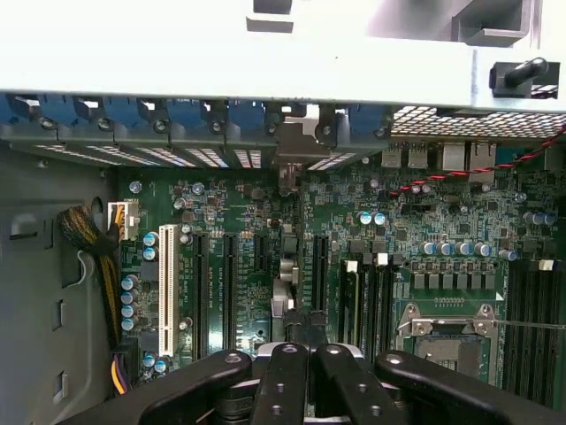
1. How much farther away does pixel <233, 155> sit than pixel <60, 108>?
[1] 10.0 centimeters
[2] 4.9 centimeters
[3] 2.4 centimeters
[4] 1.2 centimeters
2
2. depth from camera for pixel <259, 12>
[1] 21.3 centimeters
[2] 11.2 centimeters
1
3. Estimate the true distance between pixel <233, 155> and pixel <259, 12>.
[1] 7.3 centimeters
[2] 10.9 centimeters
2
4. Could you estimate how far pixel <51, 17> is from the camera?
[1] 8.2 centimeters
[2] 1.8 centimeters
[3] 3.9 centimeters
[4] 17.3 centimeters
1
5. Let me know how far beyond pixel <480, 134> pixel <558, 273> sits along the viewing direction.
[1] 10.0 centimeters
[2] 5.3 centimeters
2
6. How far from the camera would you say pixel <371, 135> is?
[1] 24.5 centimeters
[2] 46.0 centimeters
[3] 7.0 centimeters
[4] 13.1 centimeters
4
